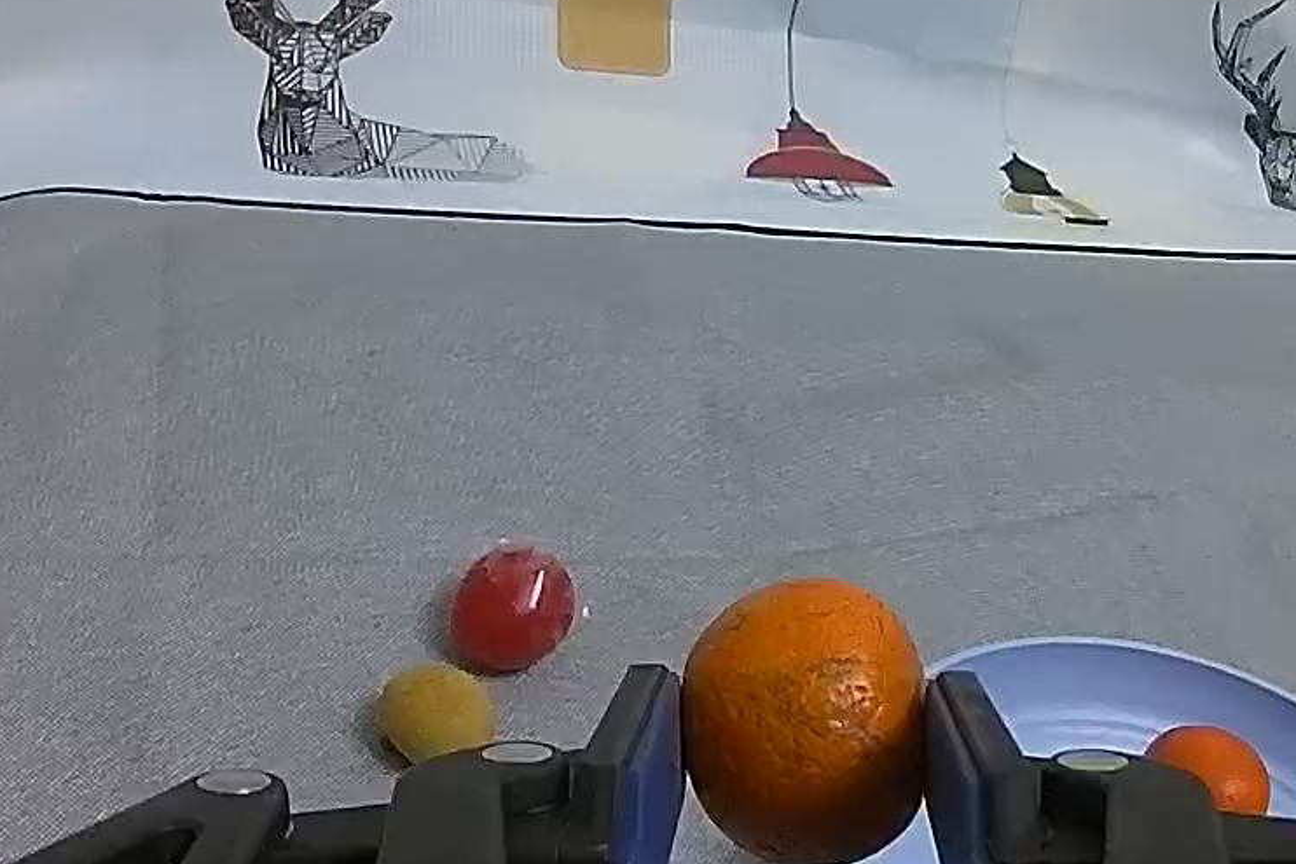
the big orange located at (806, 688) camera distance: 14.2 centimeters.
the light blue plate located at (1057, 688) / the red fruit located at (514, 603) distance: 14.8 centimeters.
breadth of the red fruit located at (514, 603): 3.3 centimeters.
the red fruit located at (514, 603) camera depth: 31.7 centimeters.
